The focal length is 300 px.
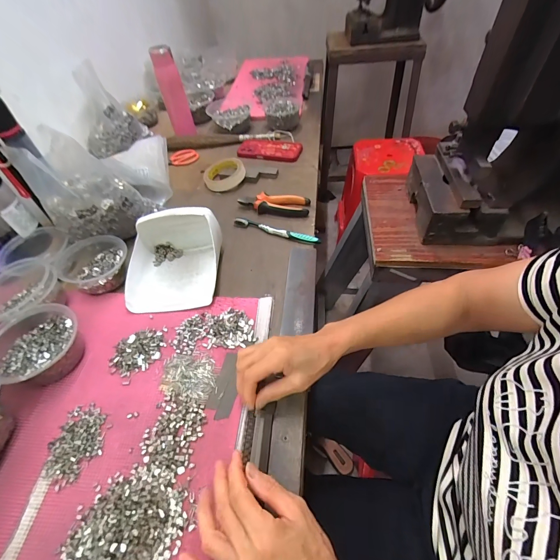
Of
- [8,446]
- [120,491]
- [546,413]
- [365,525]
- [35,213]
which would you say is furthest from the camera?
[35,213]

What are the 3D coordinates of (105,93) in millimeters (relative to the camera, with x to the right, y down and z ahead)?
(-444, -472, 766)

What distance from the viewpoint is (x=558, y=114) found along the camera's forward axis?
43.0 cm

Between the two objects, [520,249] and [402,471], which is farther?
[520,249]

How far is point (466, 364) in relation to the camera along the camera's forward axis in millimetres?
737

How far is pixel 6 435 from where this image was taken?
0.371m

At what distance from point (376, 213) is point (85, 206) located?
57.2cm

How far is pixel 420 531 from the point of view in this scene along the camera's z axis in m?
0.422

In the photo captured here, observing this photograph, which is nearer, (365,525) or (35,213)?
(365,525)

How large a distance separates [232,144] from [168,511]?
835mm

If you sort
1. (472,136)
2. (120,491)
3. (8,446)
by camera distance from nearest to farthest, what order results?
(120,491)
(8,446)
(472,136)

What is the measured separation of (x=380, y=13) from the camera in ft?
4.452

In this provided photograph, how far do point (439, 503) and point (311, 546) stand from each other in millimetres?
228

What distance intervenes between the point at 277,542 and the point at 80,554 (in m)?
0.202

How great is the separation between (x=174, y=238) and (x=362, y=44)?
50.86 inches

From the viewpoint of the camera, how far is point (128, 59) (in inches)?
48.87

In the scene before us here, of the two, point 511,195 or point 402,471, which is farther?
point 511,195

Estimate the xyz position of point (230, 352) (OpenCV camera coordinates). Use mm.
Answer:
(-71, 104, 434)

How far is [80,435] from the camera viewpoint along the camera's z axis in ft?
1.217

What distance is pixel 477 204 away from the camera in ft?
1.757

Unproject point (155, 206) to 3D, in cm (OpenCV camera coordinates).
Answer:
(-26.5, -15.7, 64.3)

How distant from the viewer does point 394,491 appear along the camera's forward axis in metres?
0.479

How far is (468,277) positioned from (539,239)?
29.7cm
